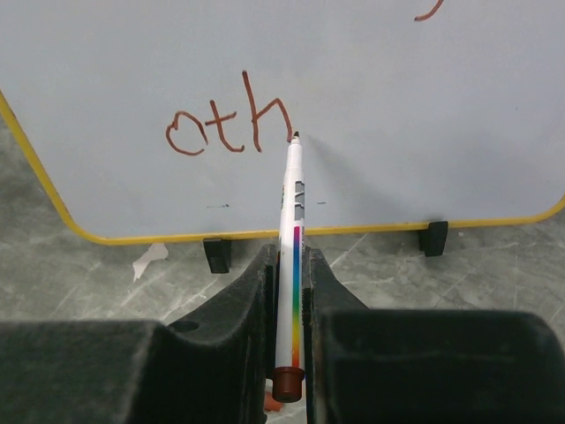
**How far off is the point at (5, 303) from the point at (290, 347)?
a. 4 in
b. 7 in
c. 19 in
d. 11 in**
d

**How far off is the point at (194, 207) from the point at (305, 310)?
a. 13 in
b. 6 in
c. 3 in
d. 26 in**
b

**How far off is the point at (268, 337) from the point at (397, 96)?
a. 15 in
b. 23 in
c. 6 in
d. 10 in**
c

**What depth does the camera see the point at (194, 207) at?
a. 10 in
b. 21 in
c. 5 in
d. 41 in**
a

